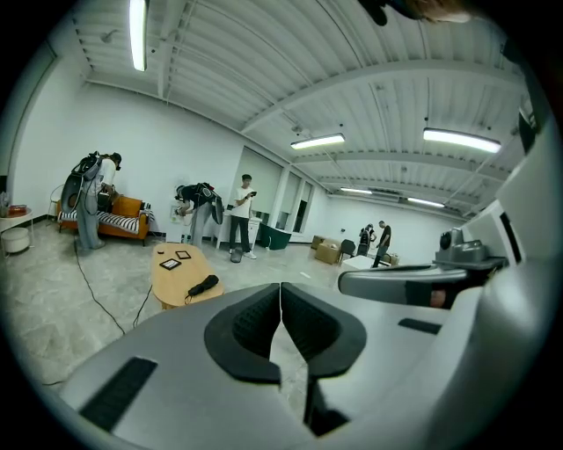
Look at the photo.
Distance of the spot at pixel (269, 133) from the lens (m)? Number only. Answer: 2.766
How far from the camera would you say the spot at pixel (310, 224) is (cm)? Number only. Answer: 543.1
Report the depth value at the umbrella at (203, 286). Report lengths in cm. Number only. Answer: 73.0
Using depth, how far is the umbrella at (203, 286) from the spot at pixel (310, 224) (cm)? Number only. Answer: 501.9
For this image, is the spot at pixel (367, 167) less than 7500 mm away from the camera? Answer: Yep.
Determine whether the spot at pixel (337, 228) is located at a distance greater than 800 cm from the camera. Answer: Nope.
